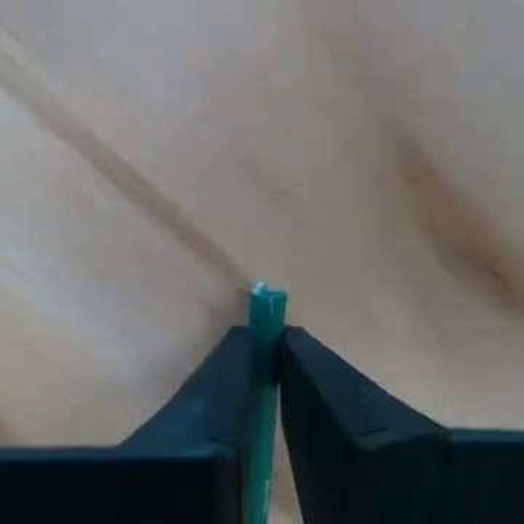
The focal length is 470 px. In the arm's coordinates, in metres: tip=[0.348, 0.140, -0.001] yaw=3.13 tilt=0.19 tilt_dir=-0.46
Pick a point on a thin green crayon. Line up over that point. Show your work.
Thin green crayon: pixel (264, 315)
Going straight down, the gripper lands at: (262, 331)
Error right in the image: about 0.001 m
Error up in the image: about 0.008 m
Image right, in the arm's axes = (cos(yaw), sin(yaw)) = (cos(3.13), sin(3.13)) = (-1.000, 0.012)
Image up, in the arm's axes = (-sin(yaw), cos(yaw)) = (-0.012, -1.000)
Move = error right * image right + error up * image up = 0.001 * (-1.000, 0.012) + 0.008 * (-0.012, -1.000) = (-0.001, -0.008) m
New position = tip + move = (0.348, 0.140) + (-0.001, -0.008) = (0.347, 0.132) m
Length of the move = sqrt((-0.001)^2 + (-0.008)^2) = 0.008 m
Lined up already (within 0.02 m)? 0.008 < 0.02, so yes
